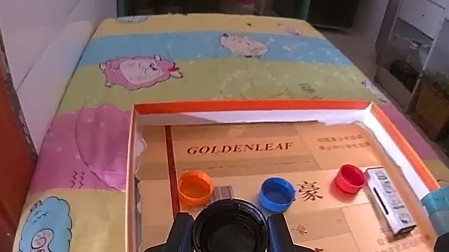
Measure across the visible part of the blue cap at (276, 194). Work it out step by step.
Real span ~ 3.1 cm
Endpoints: (260, 189), (293, 200)
Span in the image = sqrt((293 - 260)**2 + (200 - 189)**2) = 35 px
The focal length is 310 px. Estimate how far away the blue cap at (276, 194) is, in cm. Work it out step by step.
Distance = focal length * real span / span in the image = 310 * 3.1 / 35 = 27.5 cm
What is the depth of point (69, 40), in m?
0.412
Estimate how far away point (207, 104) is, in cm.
32.9
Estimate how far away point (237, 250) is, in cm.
12.1
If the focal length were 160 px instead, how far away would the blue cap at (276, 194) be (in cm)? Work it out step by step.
Distance = focal length * real span / span in the image = 160 * 3.1 / 35 = 14.2 cm
